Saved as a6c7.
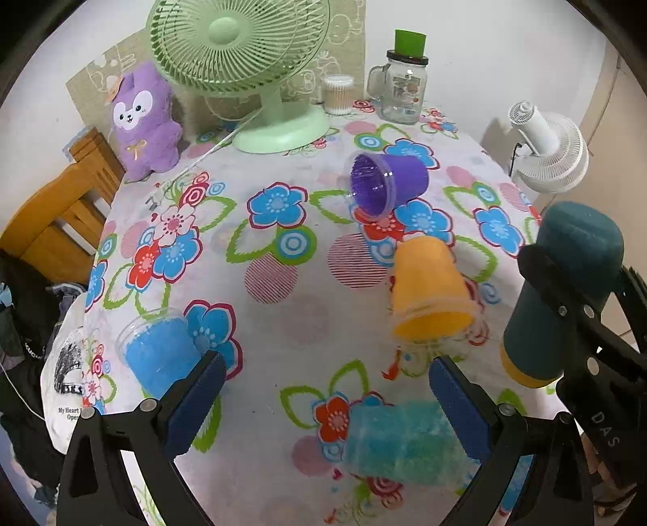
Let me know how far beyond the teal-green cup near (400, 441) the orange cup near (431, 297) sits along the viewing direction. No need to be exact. Roughly 3cm.
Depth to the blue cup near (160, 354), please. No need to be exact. Roughly 15cm.
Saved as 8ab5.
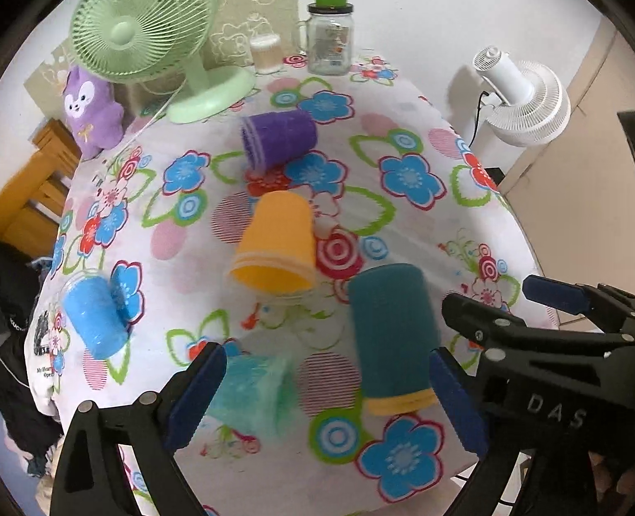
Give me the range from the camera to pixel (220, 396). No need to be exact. Roughly 15cm.
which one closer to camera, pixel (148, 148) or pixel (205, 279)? Pixel (205, 279).
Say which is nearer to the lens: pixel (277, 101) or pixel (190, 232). Pixel (190, 232).
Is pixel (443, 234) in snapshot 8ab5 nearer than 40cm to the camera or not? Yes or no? Yes.
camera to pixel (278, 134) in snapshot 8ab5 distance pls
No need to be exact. Roughly 24cm.
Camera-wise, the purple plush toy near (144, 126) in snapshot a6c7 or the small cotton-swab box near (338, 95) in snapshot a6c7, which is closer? The purple plush toy.
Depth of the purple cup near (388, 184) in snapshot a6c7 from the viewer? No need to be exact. Roughly 22cm.
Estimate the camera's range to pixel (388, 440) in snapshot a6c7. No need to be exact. Roughly 13cm.
